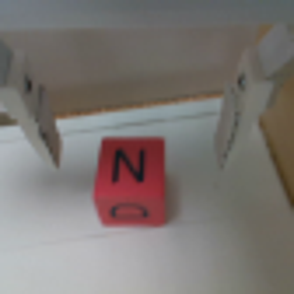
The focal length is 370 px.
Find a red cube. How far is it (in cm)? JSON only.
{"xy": [127, 180], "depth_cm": 19.3}
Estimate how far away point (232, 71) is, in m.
0.371
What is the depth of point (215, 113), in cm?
26.1
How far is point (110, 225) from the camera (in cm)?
21.9
